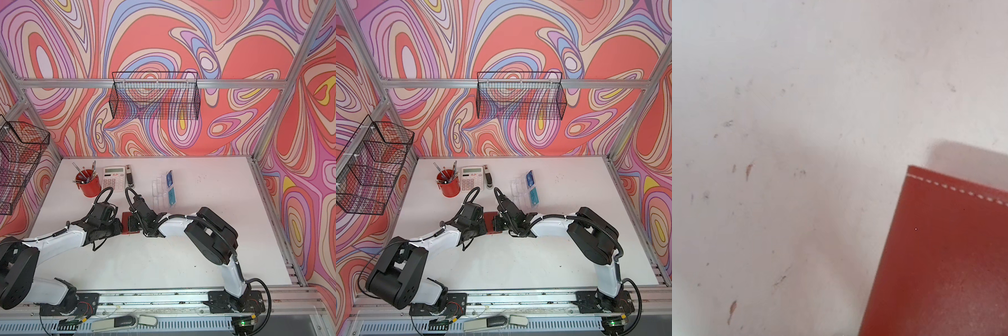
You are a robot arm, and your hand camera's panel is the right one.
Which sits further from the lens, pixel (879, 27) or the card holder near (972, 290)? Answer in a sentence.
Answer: Pixel (879, 27) is more distant.
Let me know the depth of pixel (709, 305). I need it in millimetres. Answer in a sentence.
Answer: It's about 209 mm away.
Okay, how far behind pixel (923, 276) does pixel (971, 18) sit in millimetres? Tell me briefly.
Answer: By about 23 mm.
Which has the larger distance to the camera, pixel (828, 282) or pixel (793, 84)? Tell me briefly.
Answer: Looks like pixel (793, 84).
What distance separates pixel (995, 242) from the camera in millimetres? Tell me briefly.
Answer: Looks like 99 mm.
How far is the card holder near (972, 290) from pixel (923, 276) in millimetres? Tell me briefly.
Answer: Roughly 18 mm.
